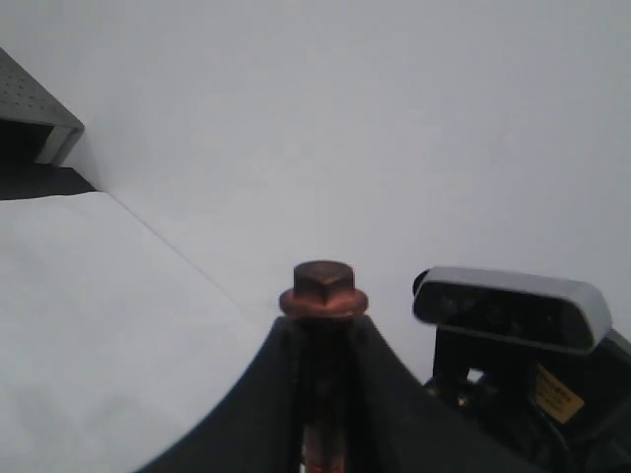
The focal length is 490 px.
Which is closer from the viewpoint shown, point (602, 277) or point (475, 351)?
point (475, 351)

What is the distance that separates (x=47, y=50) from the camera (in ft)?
2.438

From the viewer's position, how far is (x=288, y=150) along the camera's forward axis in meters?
0.650

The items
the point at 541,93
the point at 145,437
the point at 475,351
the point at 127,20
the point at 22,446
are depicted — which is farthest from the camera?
the point at 127,20

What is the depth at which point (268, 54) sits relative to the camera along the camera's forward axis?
0.640m

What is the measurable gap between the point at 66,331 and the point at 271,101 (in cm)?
36.3

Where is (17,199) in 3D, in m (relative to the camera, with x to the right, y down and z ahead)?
(-0.368, -0.020, 0.605)

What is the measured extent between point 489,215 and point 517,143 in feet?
0.291

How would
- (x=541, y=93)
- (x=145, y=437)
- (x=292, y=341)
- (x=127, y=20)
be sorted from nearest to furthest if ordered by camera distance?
1. (x=292, y=341)
2. (x=145, y=437)
3. (x=541, y=93)
4. (x=127, y=20)

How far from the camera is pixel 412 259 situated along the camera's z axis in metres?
0.622

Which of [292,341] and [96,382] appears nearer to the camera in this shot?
[292,341]

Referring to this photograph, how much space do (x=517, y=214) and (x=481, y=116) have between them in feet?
0.400

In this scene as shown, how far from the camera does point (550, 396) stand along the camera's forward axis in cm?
19.4

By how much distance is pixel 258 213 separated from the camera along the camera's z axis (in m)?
0.677

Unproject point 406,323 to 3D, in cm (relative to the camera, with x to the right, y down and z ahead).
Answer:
(11.8, 14.1, 63.4)

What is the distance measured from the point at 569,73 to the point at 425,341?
358 millimetres

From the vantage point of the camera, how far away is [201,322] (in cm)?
64.5

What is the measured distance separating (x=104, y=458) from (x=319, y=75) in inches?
18.62

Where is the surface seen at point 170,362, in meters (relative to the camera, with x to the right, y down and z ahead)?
(-0.163, 0.163, 0.545)

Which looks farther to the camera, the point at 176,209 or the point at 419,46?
the point at 176,209

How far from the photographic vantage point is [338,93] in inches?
24.37

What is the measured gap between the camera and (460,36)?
568 mm

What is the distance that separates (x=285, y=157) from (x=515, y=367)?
49.0 centimetres
